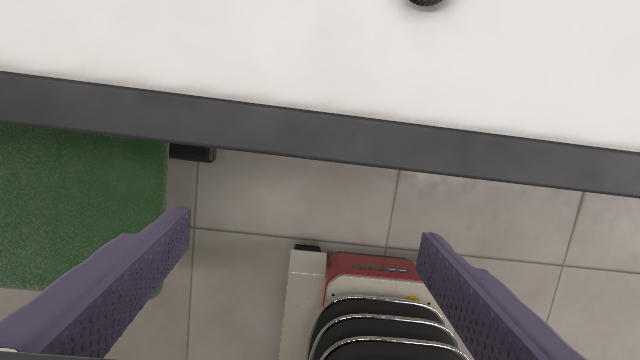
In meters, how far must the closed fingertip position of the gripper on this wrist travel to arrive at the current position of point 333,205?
0.921

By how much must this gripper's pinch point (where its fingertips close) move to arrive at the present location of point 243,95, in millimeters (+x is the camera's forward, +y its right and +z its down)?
(16, -39, -85)

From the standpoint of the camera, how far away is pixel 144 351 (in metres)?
1.201

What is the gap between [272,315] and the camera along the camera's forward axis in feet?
3.918

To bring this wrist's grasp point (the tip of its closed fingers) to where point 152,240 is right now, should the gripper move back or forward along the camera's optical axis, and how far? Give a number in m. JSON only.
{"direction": "back", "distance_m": 0.055}

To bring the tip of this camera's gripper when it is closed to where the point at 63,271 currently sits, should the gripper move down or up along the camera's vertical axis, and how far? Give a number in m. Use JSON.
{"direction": "down", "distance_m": 0.124}

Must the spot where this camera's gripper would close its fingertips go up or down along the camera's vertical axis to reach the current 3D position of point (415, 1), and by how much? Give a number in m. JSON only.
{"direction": "up", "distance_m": 0.137}

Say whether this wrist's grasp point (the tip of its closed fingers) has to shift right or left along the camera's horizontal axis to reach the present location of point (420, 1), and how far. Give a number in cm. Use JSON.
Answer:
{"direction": "right", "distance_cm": 6.5}

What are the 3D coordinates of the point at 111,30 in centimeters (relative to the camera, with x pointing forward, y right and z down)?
(21.1, -12.1, -8.7)

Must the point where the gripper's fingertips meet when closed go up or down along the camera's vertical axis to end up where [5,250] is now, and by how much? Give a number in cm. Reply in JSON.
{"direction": "down", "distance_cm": 8.5}

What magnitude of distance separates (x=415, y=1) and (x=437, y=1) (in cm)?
1.3

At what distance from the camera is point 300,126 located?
21.9 centimetres

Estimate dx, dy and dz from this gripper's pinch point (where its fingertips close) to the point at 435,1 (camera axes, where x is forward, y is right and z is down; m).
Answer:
(0.002, 0.073, -0.135)

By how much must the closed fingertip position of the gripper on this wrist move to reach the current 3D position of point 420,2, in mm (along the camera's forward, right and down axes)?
(4, 65, -136)

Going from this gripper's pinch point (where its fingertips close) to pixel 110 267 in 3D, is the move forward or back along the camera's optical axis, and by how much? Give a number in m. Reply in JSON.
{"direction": "back", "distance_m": 0.082}

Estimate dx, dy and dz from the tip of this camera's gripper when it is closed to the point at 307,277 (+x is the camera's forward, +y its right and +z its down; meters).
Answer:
(0.798, -0.027, 0.235)

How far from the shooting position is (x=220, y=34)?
214mm

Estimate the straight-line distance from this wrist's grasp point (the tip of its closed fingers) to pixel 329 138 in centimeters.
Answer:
6.2
